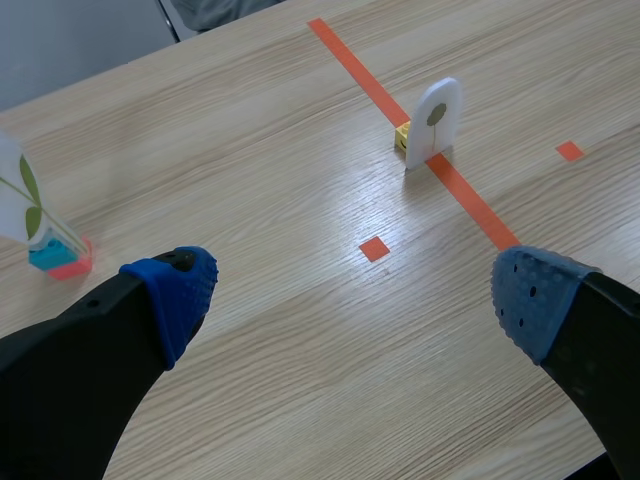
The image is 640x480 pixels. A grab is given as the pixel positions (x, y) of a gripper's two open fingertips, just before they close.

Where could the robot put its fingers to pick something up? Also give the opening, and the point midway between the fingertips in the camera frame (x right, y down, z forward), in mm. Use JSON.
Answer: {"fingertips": [[396, 106], [471, 123]], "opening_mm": 66, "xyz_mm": [95, -116, 339]}

